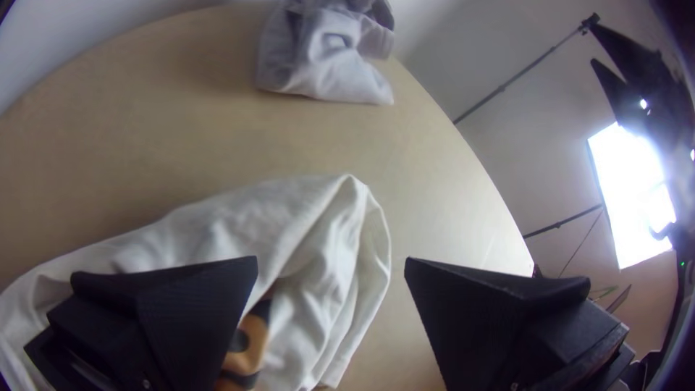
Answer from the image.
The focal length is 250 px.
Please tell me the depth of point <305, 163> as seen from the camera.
Approximately 25.0 cm
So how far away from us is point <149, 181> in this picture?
Approximately 17.6 cm
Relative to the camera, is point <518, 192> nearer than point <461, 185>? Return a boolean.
False
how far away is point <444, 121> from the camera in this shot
Approximately 40.8 cm
